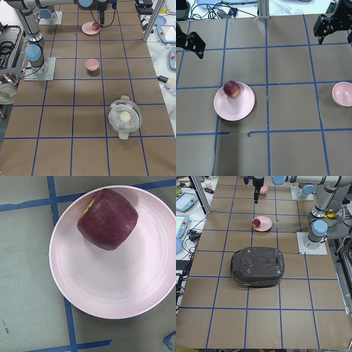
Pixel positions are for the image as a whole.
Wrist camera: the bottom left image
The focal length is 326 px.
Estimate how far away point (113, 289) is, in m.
0.498
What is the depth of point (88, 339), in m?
0.519
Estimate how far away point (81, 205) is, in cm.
46.2
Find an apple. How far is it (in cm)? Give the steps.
Location: (106, 217)
Edges: (91, 242), (124, 198)
Size in the image = sqrt((124 - 91)^2 + (242 - 198)^2) = 55 px
True size: about 7.2 cm
Distance from the camera = focal length * true size / size in the image = 326 * 7.2 / 55 = 42.7 cm
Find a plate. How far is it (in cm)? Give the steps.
Location: (127, 284)
Edges: (116, 185), (116, 319)
Size in the image = 319 - 185 = 134 px
True size: about 19.7 cm
Distance from the camera = focal length * true size / size in the image = 326 * 19.7 / 134 = 47.9 cm
